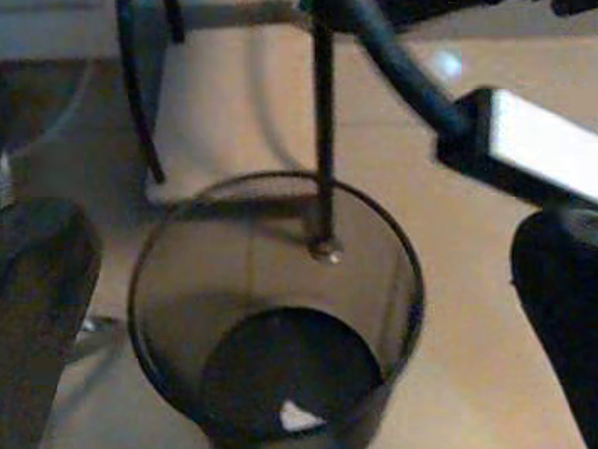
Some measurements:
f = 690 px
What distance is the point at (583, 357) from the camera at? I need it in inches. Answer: The point at (583, 357) sits about 3.4 in away.
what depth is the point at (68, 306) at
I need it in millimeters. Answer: 90 mm or so.
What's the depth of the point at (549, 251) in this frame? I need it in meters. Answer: About 0.093 m.
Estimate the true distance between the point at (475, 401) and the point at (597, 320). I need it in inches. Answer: 29.0 in
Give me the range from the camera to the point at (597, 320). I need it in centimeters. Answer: Approximately 8.3 cm.
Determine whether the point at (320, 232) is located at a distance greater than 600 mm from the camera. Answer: yes
